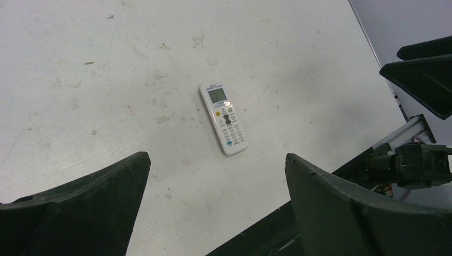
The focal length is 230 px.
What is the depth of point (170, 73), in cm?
40.4
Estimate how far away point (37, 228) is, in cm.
6.1
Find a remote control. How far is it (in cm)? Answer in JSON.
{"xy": [214, 92], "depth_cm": 40.3}
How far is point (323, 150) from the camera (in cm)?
50.4
